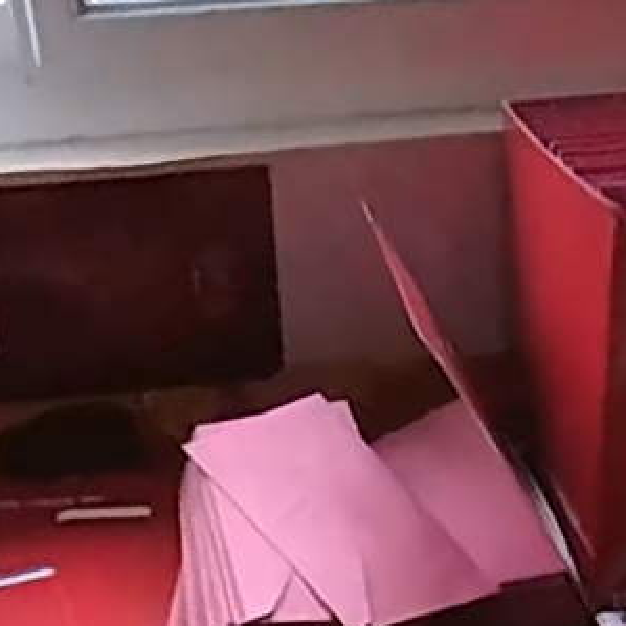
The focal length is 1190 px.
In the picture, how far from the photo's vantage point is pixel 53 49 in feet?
2.682

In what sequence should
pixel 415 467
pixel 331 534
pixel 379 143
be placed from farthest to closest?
pixel 379 143 → pixel 415 467 → pixel 331 534

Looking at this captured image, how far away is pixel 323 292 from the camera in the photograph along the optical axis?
2.701 ft

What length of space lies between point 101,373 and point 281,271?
14.9 cm

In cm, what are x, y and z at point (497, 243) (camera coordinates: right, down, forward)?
(12.3, -4.6, 79.8)

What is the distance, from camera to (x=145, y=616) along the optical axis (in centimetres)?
62.6

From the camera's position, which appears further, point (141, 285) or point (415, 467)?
point (141, 285)

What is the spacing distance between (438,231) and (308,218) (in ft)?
0.285

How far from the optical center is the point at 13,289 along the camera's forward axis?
0.809 m

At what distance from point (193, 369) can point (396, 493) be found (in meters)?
0.249

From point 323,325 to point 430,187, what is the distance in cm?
12.5

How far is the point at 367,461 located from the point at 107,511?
7.03 inches

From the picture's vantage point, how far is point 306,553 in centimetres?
59.4

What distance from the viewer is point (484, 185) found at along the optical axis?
78.2 cm

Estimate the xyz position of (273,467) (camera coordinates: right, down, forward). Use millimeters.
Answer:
(-22, 86, 661)

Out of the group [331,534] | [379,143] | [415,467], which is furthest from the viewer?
[379,143]

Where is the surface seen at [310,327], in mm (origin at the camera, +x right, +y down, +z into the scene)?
(-1, 10, 838)

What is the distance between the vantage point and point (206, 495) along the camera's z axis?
647 millimetres

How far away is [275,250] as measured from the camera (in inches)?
31.83

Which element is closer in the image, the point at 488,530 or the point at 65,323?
the point at 488,530

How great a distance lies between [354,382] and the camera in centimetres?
85.4

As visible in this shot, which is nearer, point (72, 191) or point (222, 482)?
point (222, 482)

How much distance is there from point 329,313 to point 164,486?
0.169m
